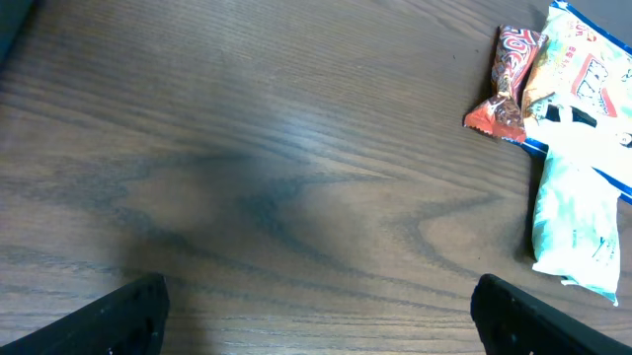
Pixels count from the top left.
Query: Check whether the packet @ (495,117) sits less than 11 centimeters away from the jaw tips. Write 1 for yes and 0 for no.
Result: 0
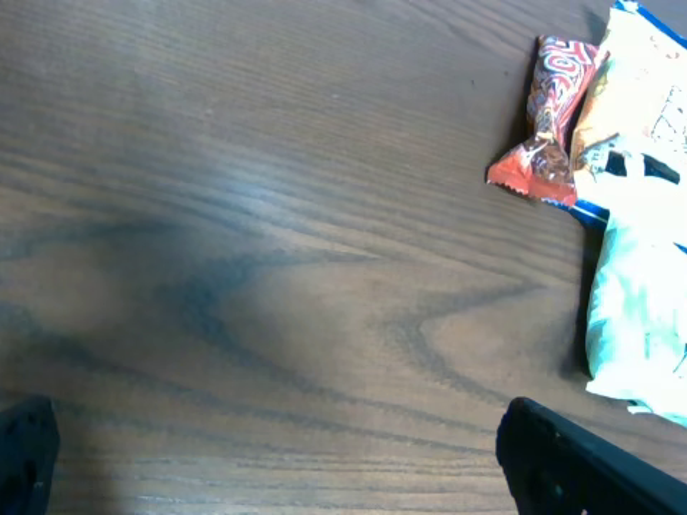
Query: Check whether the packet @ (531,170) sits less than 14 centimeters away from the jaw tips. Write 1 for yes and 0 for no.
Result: 0
